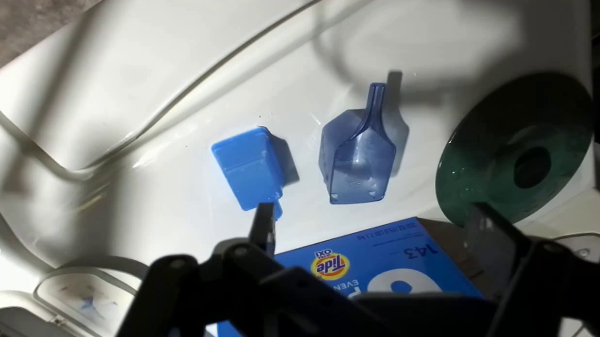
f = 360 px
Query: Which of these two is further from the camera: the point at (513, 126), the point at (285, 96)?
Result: The point at (513, 126).
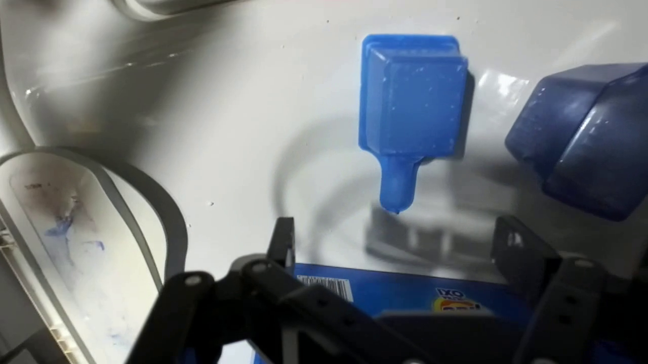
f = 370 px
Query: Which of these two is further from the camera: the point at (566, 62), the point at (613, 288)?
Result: The point at (566, 62).
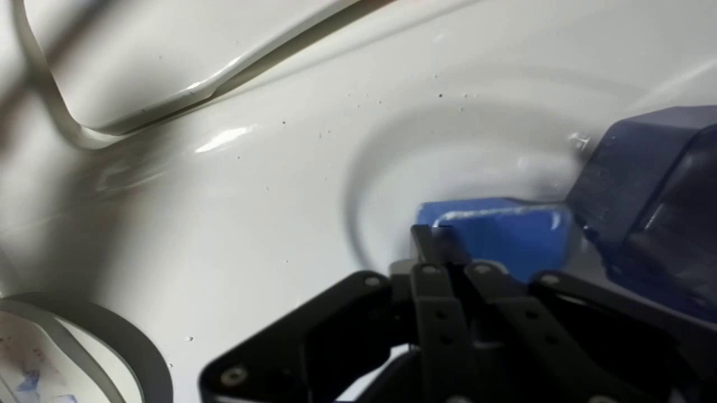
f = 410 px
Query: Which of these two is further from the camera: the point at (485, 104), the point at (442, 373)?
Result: The point at (485, 104).
